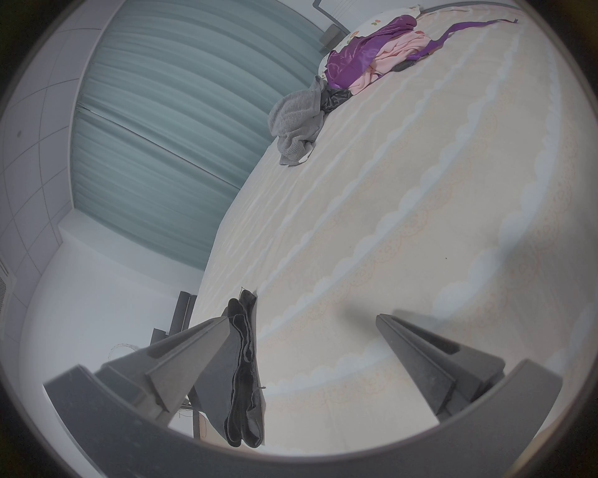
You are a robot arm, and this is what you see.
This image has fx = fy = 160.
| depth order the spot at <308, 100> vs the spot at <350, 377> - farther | The spot at <308, 100>. |
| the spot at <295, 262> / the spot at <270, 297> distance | 2.6 inches. |
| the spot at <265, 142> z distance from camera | 52.7 inches. |
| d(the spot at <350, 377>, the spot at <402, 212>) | 5.2 inches. |
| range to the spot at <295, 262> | 8.2 inches. |
